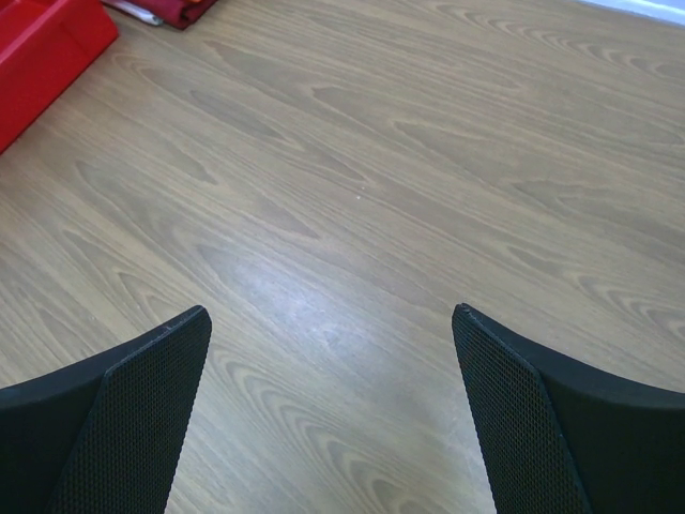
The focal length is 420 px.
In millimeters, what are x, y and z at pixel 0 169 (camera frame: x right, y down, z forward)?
(-423, -110, 509)

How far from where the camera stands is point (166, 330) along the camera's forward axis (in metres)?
0.118

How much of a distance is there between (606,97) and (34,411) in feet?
1.553

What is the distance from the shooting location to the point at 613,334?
0.306m

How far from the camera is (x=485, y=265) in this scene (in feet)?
1.134

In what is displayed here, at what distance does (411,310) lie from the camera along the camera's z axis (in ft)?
1.121

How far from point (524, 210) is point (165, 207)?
1.148 ft

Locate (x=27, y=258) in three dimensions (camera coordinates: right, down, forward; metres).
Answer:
(-0.339, -0.001, 0.442)

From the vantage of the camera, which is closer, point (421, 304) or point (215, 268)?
point (421, 304)

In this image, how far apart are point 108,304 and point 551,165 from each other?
1.412 feet

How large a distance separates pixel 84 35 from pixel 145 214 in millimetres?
290

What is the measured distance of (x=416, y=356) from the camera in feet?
1.068

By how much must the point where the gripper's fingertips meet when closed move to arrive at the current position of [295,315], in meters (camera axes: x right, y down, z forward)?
(-0.036, 0.028, 0.209)

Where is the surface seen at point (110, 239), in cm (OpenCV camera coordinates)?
(-24.3, -2.1, 43.1)

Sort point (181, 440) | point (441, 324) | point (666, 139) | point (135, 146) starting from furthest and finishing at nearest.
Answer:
point (135, 146) → point (666, 139) → point (441, 324) → point (181, 440)

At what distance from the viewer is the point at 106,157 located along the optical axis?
483 millimetres

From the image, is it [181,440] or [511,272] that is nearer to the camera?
[181,440]

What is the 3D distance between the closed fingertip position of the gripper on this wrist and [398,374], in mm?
192

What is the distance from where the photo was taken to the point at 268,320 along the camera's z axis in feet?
1.183

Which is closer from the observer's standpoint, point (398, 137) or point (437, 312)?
point (437, 312)

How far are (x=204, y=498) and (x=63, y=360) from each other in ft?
0.625

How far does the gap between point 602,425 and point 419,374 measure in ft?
0.867

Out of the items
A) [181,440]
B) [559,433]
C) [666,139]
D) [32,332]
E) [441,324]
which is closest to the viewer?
[559,433]

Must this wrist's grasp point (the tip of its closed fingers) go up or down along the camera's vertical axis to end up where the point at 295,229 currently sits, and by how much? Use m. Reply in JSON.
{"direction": "up", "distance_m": 0.047}

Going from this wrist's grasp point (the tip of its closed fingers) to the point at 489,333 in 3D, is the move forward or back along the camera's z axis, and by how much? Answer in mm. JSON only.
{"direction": "back", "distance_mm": 35}

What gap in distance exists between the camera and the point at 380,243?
1.220ft

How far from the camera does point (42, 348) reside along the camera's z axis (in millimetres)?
392
